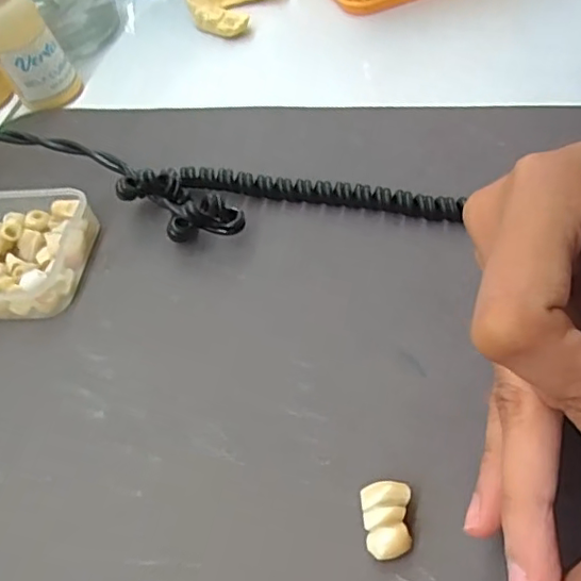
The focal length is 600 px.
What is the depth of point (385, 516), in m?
0.168
